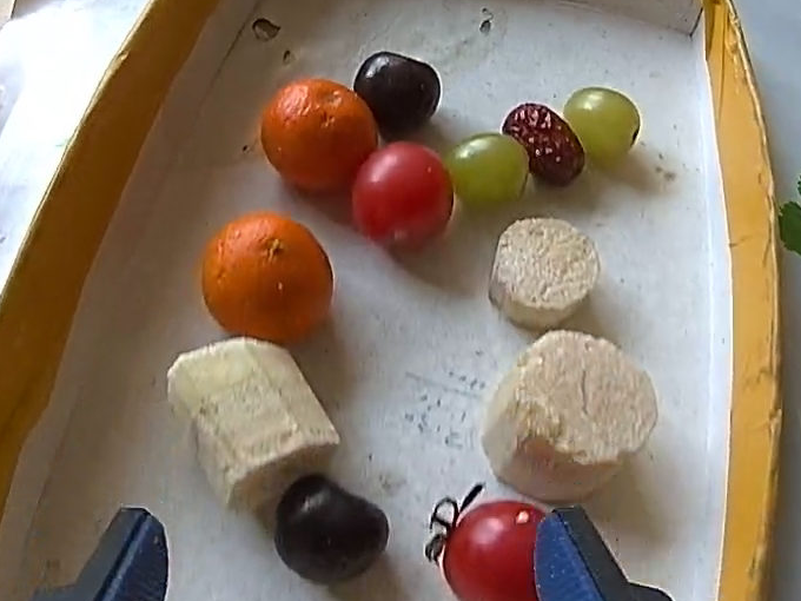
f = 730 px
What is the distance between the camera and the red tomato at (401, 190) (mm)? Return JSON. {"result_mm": 203}
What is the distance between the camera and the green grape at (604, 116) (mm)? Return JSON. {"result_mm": 221}
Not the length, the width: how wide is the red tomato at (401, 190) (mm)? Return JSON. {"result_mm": 29}
